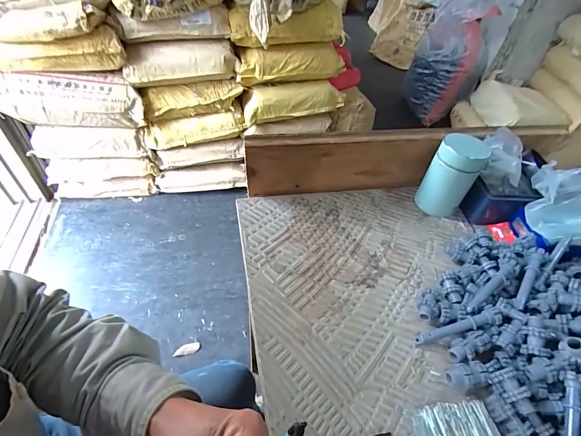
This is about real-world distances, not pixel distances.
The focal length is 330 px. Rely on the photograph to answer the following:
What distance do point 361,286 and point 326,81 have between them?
119.1cm

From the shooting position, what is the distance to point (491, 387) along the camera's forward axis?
318mm

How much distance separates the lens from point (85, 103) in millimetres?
1164

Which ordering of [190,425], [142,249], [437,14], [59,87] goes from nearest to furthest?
[190,425], [59,87], [142,249], [437,14]

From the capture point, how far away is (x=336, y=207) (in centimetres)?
50.1

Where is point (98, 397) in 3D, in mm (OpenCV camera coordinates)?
(-159, 148, 268)

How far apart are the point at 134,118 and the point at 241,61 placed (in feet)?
1.506

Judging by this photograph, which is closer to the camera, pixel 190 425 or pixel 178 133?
pixel 190 425

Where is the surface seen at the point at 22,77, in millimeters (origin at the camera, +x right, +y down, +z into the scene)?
(-879, -460, 1080)

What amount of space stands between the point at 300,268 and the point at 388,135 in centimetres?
23.0

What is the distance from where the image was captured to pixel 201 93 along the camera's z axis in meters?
1.283

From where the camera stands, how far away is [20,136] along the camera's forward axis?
3.964ft

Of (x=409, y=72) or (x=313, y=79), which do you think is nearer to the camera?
(x=313, y=79)

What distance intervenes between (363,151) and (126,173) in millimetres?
1237

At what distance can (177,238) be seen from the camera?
1.365 m

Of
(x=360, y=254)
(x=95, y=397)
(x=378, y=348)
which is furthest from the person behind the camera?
(x=360, y=254)

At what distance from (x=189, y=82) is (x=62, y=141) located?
21.38 inches

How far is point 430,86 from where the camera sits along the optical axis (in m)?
2.096

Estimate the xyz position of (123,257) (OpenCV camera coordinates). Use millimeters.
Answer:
(-653, 156, 1278)

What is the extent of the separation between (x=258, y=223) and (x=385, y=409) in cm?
26.9

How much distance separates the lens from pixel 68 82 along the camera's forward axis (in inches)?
44.27

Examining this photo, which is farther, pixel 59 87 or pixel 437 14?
pixel 437 14

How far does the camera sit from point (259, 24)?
1.041 meters
